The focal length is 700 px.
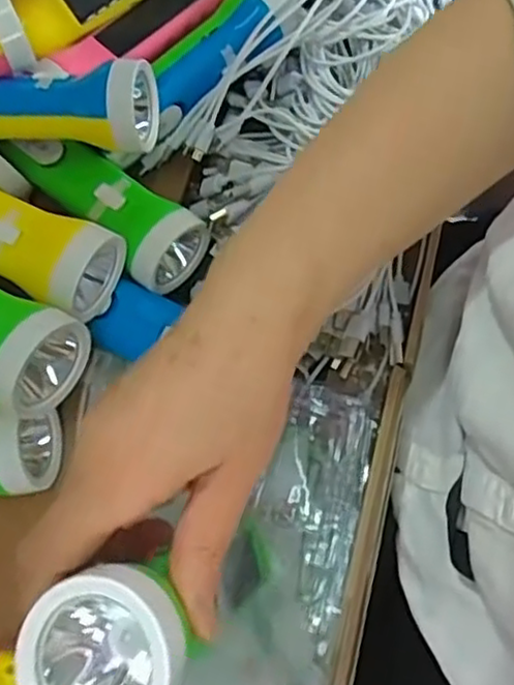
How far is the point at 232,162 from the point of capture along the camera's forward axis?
45.0 centimetres

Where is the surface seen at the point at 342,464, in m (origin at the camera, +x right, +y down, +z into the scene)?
(0.052, 0.072, 0.432)

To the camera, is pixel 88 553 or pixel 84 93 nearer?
pixel 88 553

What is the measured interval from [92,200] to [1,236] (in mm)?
67

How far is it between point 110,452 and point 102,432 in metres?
0.011

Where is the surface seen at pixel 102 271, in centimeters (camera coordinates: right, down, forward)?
(-8.7, -4.0, 39.8)

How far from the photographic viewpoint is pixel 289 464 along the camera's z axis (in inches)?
16.99

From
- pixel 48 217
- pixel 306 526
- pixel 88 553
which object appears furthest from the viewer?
pixel 306 526

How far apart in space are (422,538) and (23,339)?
26.9 cm

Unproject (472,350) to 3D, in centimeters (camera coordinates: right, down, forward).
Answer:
(11.9, 0.4, 38.7)

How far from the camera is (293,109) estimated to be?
45.9 centimetres

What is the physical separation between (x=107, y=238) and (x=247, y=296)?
14.0cm

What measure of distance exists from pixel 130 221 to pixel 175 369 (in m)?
0.176

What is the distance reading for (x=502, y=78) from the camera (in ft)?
1.089

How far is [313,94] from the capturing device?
17.77 inches

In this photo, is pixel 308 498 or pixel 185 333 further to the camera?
pixel 308 498

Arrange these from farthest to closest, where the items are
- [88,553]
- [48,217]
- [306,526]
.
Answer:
[306,526]
[48,217]
[88,553]

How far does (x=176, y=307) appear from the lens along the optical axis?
0.422 meters

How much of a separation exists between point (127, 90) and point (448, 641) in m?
0.381

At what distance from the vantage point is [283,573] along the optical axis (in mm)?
418

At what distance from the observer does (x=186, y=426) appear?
0.872ft

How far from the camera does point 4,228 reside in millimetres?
379

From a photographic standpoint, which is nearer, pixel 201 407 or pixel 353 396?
pixel 201 407
